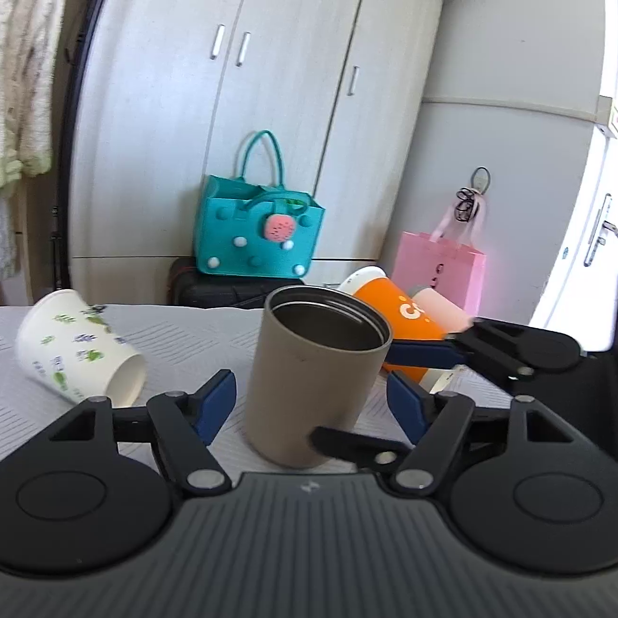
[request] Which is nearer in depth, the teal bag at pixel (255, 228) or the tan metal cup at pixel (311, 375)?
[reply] The tan metal cup.
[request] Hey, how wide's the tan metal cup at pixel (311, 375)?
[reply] 69 millimetres.
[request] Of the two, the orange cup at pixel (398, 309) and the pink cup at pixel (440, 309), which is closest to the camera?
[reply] The orange cup.
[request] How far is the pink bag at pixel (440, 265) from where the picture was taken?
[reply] 979 millimetres.
